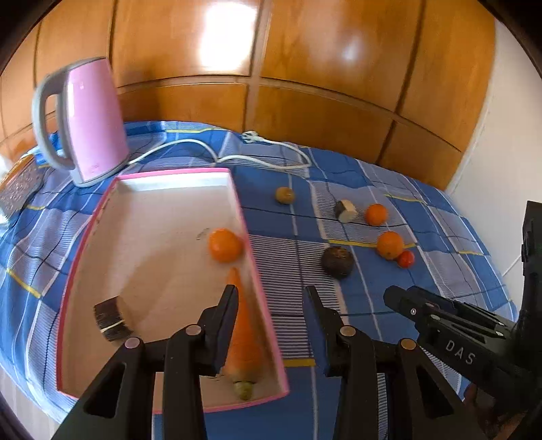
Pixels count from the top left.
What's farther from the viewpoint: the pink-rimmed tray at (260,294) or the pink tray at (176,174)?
The pink tray is the more distant one.

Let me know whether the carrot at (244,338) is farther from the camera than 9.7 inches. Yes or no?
No

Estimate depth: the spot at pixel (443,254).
It's about 11.6 inches away.

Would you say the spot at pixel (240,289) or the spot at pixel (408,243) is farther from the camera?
The spot at pixel (408,243) sits farther back.

